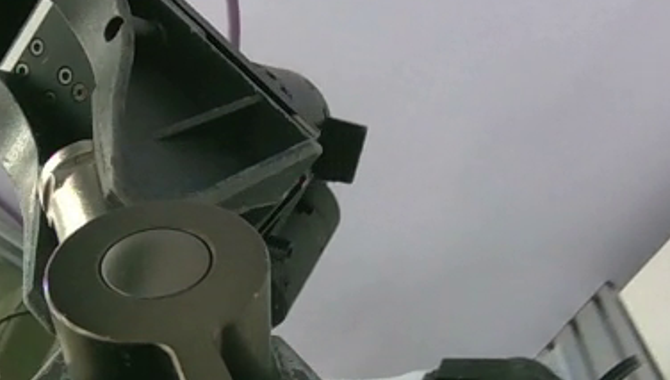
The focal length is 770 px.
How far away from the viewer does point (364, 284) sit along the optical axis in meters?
0.762

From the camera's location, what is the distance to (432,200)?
0.729 m

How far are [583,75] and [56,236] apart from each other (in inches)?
22.77

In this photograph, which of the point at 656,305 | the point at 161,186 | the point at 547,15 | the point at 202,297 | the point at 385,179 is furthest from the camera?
the point at 385,179

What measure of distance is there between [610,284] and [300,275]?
0.439 metres

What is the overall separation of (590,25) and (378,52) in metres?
0.165

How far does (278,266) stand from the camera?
0.350 m

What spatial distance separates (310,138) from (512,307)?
0.572 meters

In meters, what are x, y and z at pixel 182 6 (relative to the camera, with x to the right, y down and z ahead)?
(-0.048, -0.057, 0.241)

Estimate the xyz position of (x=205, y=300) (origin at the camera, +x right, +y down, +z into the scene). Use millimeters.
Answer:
(-16, 13, 92)

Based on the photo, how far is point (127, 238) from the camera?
10.1cm

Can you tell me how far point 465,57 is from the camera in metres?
0.690

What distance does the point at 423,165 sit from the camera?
721mm

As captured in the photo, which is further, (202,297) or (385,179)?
(385,179)

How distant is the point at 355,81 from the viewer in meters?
0.704

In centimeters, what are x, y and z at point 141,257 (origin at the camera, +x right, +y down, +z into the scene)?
(-2.5, 0.9, 9.8)

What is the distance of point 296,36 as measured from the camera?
69.8 cm

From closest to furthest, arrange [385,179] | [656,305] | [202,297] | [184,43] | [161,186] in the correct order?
[202,297], [161,186], [184,43], [656,305], [385,179]

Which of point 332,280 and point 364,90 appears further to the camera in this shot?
point 332,280

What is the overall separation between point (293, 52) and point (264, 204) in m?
0.511

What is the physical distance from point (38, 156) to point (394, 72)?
50.9 cm

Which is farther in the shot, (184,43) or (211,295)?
(184,43)

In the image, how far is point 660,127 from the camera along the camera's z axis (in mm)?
690
